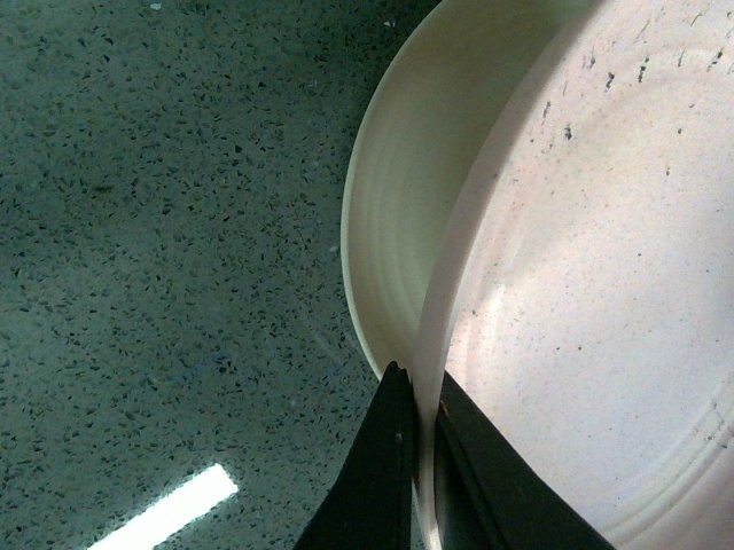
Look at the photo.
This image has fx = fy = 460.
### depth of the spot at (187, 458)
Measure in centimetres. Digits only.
18.1

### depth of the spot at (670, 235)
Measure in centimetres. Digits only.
12.9

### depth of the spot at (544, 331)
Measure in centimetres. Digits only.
12.0

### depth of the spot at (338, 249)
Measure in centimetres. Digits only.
18.7

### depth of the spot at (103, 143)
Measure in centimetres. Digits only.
15.8

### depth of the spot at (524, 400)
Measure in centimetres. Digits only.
12.4

